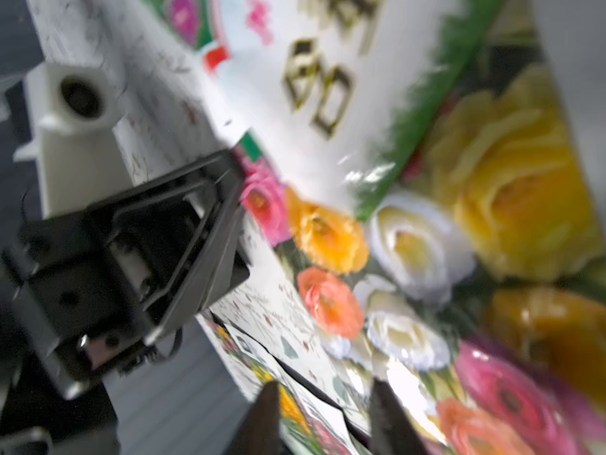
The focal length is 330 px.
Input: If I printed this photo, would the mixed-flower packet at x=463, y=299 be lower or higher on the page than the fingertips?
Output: Higher
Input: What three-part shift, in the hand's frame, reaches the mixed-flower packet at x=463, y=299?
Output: Right: 1.3 inches; up: 1.3 inches; forward: 0.0 inches
